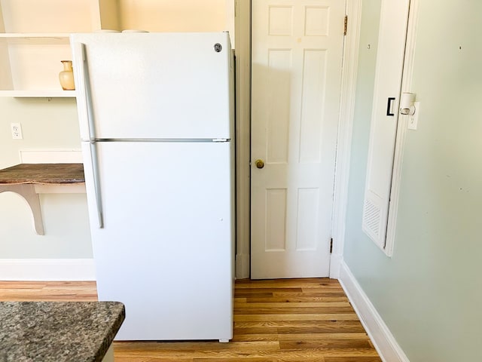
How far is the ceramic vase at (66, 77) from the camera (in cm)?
211.2
